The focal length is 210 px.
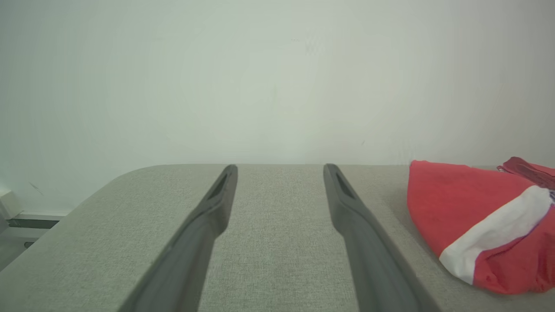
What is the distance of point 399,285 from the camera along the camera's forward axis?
6.1cm

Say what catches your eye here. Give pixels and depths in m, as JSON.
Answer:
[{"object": "garment", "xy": [476, 217], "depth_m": 0.226}]

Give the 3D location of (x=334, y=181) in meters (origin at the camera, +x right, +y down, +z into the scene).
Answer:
(0.027, 0.007, 0.104)

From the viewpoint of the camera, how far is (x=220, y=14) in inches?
19.29

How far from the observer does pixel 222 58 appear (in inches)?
20.69

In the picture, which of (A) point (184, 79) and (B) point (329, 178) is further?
(A) point (184, 79)

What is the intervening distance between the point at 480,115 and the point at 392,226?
59.2 centimetres

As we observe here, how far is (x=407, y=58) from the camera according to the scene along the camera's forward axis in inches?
21.24

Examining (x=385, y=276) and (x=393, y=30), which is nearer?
(x=385, y=276)

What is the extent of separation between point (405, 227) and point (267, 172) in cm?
25.5

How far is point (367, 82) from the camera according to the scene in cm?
56.0

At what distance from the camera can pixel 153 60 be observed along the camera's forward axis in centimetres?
52.2

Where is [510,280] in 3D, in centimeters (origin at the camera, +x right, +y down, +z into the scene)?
(23.8, 11.7, 20.3)

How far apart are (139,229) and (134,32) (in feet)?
1.604

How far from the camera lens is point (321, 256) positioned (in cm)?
24.5

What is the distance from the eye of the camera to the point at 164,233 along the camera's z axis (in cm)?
27.6

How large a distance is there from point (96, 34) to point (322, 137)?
2.081 feet
